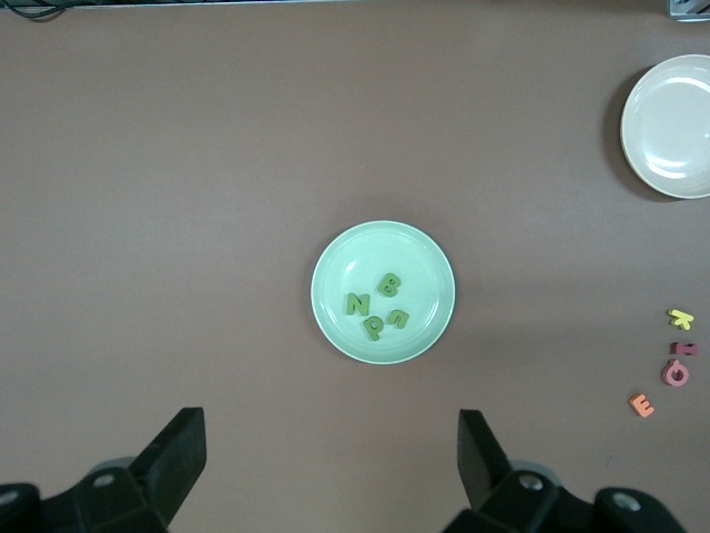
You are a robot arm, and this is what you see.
[request] Distance of the table located at x=168, y=167 relative to the green plate located at x=334, y=268, in centimetres? Number only.
[reply] 28
[request] Need depth of the cream plate located at x=653, y=117 from the camera. I need it in centimetres. Number only.
[reply] 61
[request] Would you say the table located at x=168, y=167 sits under 79 cm away from the camera? Reply YES or NO.
[reply] YES
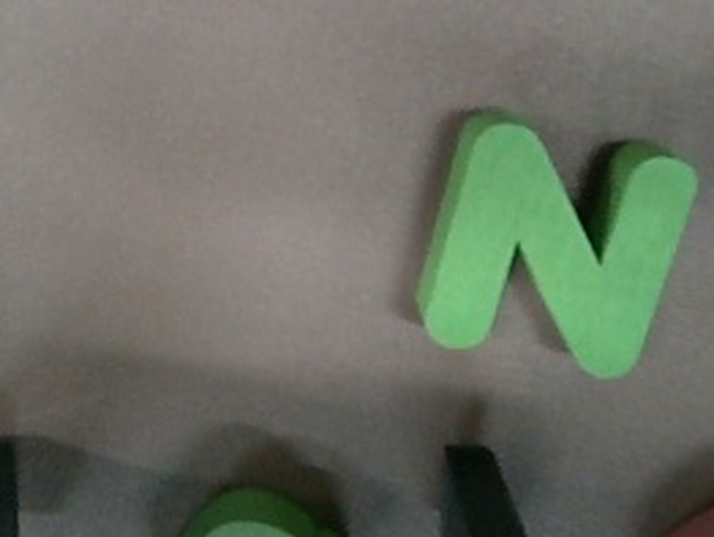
[request] Distance of the point at x=279, y=502 relative to the point at x=287, y=14, in centimetres? Number only.
[reply] 7
[request] Need depth of the point at x=598, y=505 from the camera. I need it in centimetres. Number only.
[reply] 16
[request] Would you say the point at x=415, y=410 sits under 7.6 cm away from the camera? Reply YES or NO.
[reply] NO
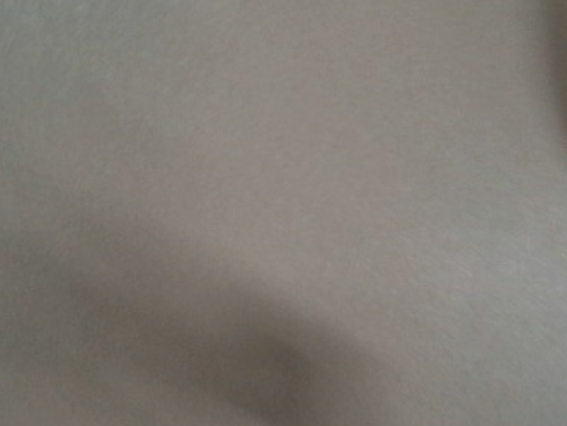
[request] Distance of the point at x=31, y=319 relative to the point at x=378, y=413, in centimetres? Number only.
[reply] 10
[request] Need depth of the point at x=293, y=130 from the camera. I need it in centimetres. Number only.
[reply] 18
[request] Would you say the point at x=368, y=329 sits under 30 cm away from the camera? Reply YES or NO.
[reply] YES
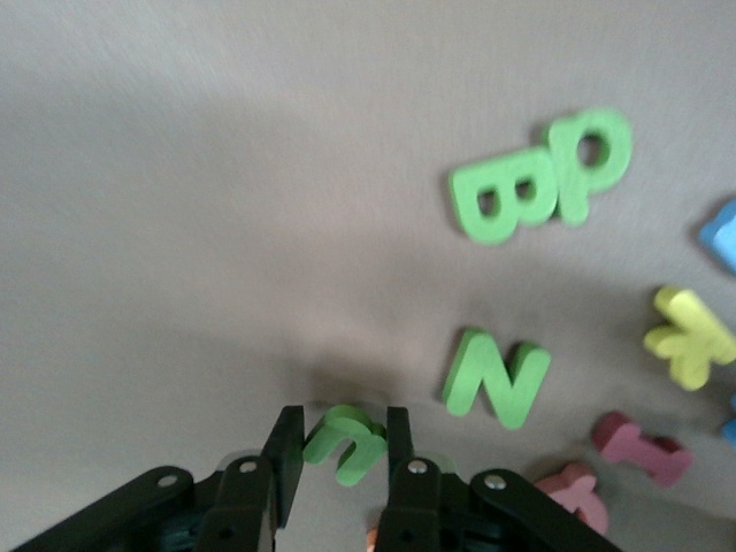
[request] Distance of the point at x=138, y=403 relative to the small curved green letter located at x=359, y=459, in centimetres? Number only.
[reply] 9
[request] Need depth of the point at x=82, y=41 from the camera. I need it in centimetres. Number only.
[reply] 13
[request] Would you say the point at x=138, y=403 sits under 29 cm away from the camera? Reply YES or NO.
[reply] YES
